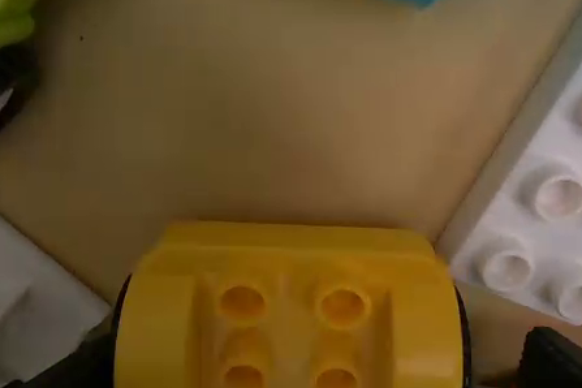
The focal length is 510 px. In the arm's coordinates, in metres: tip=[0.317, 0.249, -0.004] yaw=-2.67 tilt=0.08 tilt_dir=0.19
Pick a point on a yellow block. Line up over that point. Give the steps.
Yellow block: pixel (289, 288)
Spot straight below the gripper: (326, 359)
Gap right in the picture: about -0.005 m
Gap up in the picture: about 0.022 m
Picture right, in the arm's axes = (cos(yaw), sin(yaw)) = (cos(-2.67), sin(-2.67)) = (-0.891, -0.454)
Picture up, in the arm's axes = (-sin(yaw), cos(yaw)) = (0.454, -0.891)
Move = gap right * picture right + gap up * picture up = -0.005 * (-0.891, -0.454) + 0.022 * (0.454, -0.891) = (0.014, -0.017) m
Target = tip + move = (0.317, 0.249) + (0.014, -0.017) = (0.331, 0.232) m
Distance to move = sqrt(0.014^2 + (-0.017)^2) = 0.022 m
Already lined up (within 0.02 m)? 0.022 >= 0.02, so no
